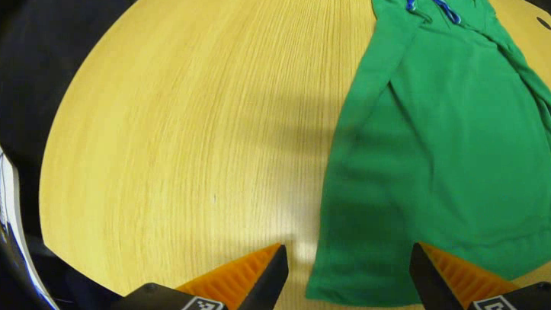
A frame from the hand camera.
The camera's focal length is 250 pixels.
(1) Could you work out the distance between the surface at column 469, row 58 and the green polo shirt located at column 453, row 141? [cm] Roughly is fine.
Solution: 14
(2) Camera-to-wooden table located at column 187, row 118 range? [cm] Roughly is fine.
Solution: 23
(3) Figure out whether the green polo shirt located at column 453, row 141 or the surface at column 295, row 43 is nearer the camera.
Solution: green polo shirt located at column 453, row 141
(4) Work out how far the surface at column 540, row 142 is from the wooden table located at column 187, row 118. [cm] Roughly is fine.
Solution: 39
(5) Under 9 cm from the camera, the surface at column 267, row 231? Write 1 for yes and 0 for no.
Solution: 0
